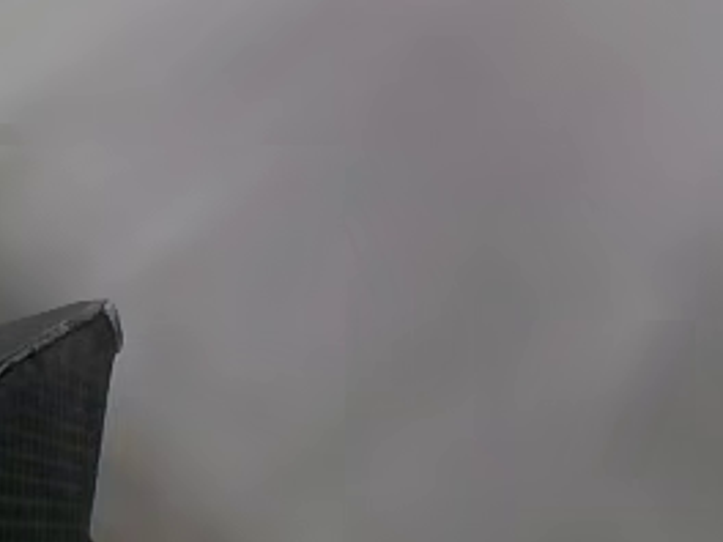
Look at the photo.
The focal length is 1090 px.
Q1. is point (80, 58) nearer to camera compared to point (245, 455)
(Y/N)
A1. N

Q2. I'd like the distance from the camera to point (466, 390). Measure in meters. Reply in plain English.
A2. Close to 0.151 metres.

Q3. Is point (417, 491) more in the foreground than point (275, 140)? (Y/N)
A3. Y

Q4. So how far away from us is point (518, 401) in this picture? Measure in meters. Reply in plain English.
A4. Its depth is about 0.150 metres.

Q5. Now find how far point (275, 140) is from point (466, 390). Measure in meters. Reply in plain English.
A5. Around 0.049 metres, point to point.

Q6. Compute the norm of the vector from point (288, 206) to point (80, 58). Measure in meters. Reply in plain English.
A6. Around 0.042 metres.

